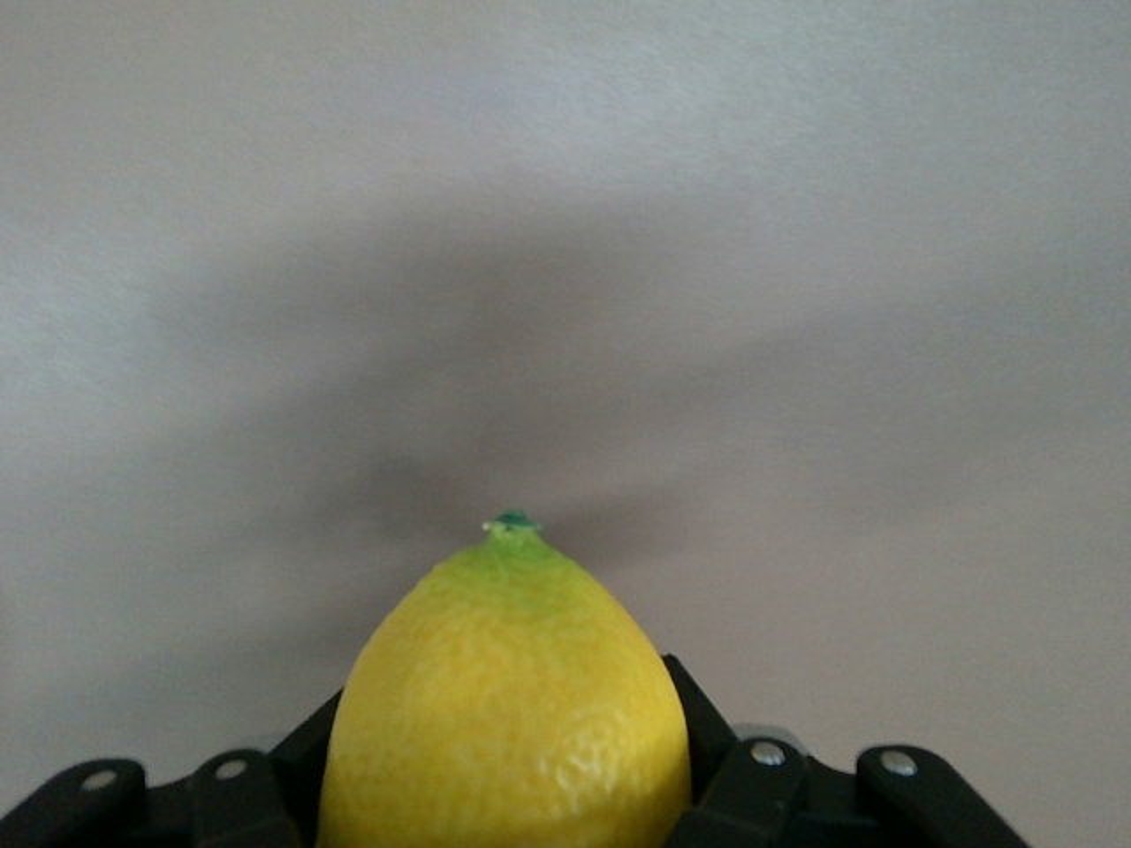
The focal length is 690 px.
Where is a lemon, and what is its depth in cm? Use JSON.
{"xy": [508, 716], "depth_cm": 10.9}
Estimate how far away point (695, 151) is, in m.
0.21
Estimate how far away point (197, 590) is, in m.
0.26
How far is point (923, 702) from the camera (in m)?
0.28
